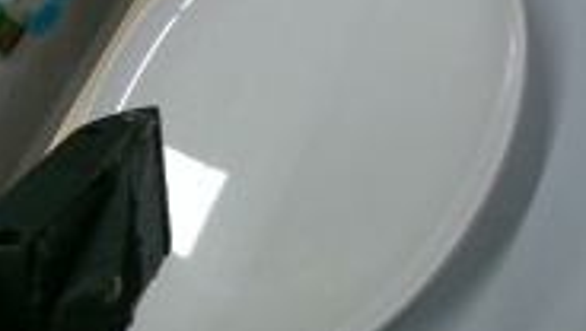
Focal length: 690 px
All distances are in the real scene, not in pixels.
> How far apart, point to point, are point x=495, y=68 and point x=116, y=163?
approx 15.9cm
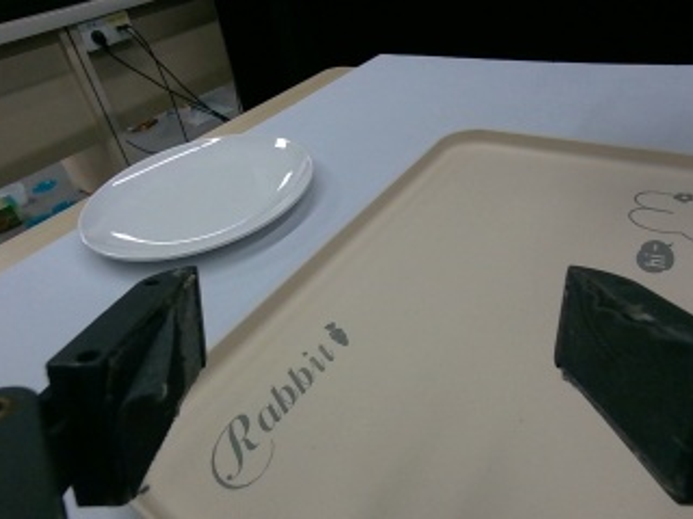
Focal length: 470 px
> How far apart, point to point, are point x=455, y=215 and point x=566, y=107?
approx 22.6cm
